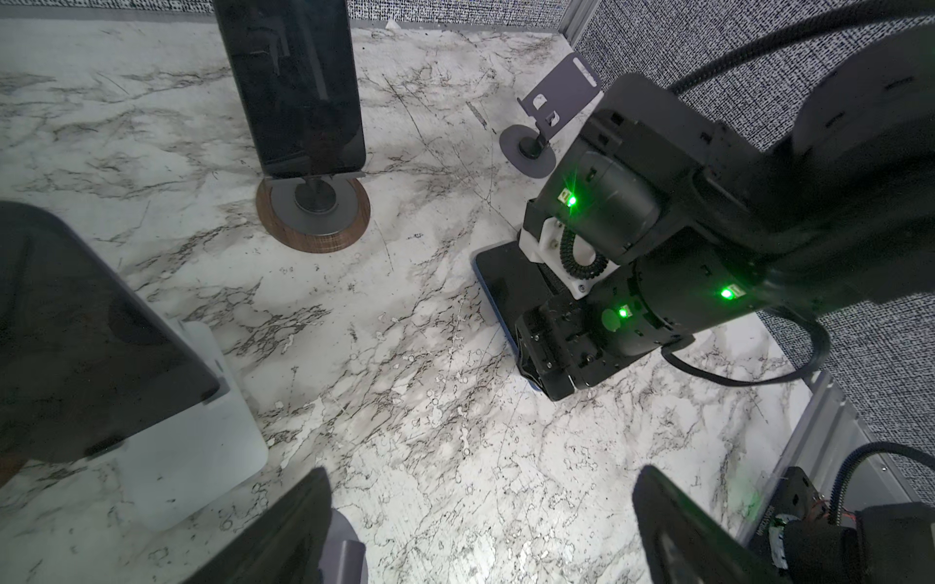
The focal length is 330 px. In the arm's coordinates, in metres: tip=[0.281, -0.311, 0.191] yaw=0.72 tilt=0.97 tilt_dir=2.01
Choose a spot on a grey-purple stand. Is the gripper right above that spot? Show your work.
Grey-purple stand: pixel (570, 86)
Spot straight below the gripper: (387, 476)
Gap right in the image ≈ 0.149 m
Gap up in the image ≈ 0.373 m
Image right, in the arm's axes = (cos(yaw), sin(yaw)) = (cos(0.72), sin(0.72)) = (0.752, 0.659)
Image up, in the arm's axes = (-sin(yaw), cos(yaw)) = (-0.659, 0.752)
Move = gap right × image right + gap up × image up = 0.149 × (0.752, 0.659) + 0.373 × (-0.659, 0.752) = (-0.134, 0.379) m
Goal = tip + move = (0.281, -0.311) + (-0.134, 0.379) = (0.147, 0.068) m
Distance to move = √((-0.134)² + 0.379²) = 0.402 m
Lined up (within 0.02 m)? 0.402 ≥ 0.02, so no
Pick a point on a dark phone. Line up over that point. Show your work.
Dark phone: pixel (287, 39)
Spot straight below the gripper: (387, 476)
Gap right in the image ≈ -0.103 m
Gap up in the image ≈ 0.226 m
Image right, in the arm's axes = (cos(yaw), sin(yaw)) = (cos(0.72), sin(0.72)) = (0.752, 0.659)
Image up, in the arm's axes = (-sin(yaw), cos(yaw)) = (-0.659, 0.752)
Move = gap right × image right + gap up × image up = -0.103 × (0.752, 0.659) + 0.226 × (-0.659, 0.752) = (-0.226, 0.102) m
Goal = tip + move = (0.281, -0.311) + (-0.226, 0.102) = (0.055, -0.209) m
Distance to move = √((-0.226)² + 0.102²) = 0.248 m
Lined up already (within 0.02 m)? 0.248 ≥ 0.02, so no
